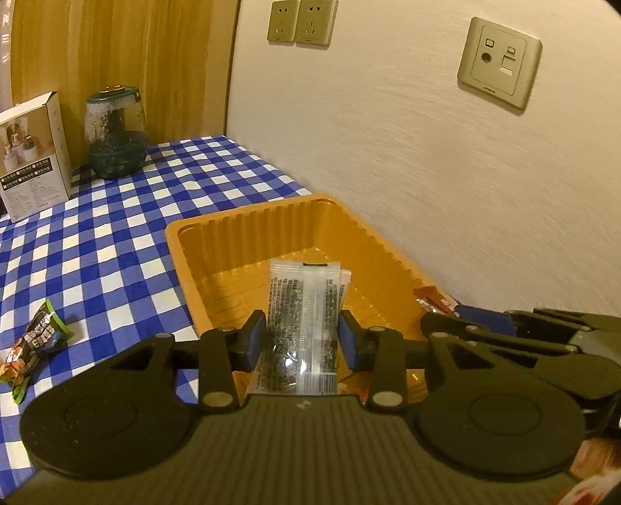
Figure out whether the blue checked tablecloth at pixel <117, 218> or the wall at pixel <446, 175> is nearer the camera. -> The wall
What's the camera's distance to the red packet at pixel <433, 299> (cm)? -> 19.2 cm
How far off is the point at <379, 146> from the orange tray at pixel <248, 229> (cm)? -> 20.8 cm
Can you tell how far the point at <377, 315> is from the camera (cm)? -> 30.5 cm
How far is the wall at pixel <446, 175> from the red packet at pixel <433, 299> (cm)? -> 18.5 cm
